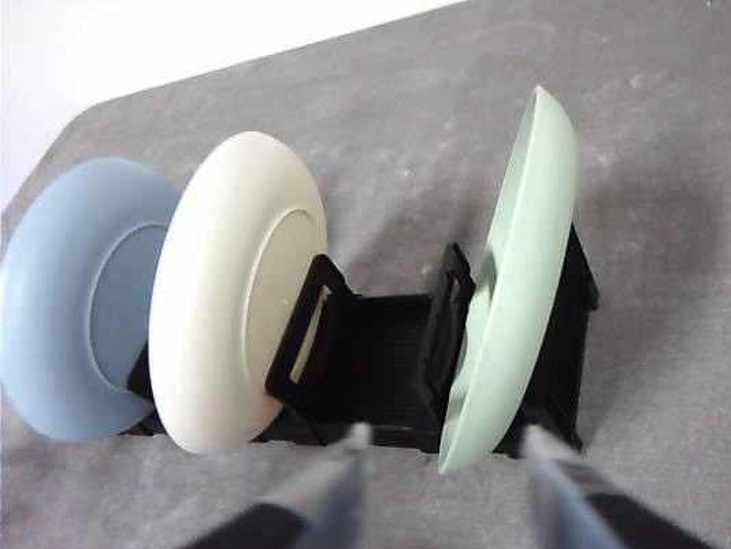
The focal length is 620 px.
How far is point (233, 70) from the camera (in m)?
0.807
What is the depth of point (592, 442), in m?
0.356
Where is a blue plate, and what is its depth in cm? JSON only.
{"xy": [84, 252], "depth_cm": 36.3}
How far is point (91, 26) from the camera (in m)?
0.804
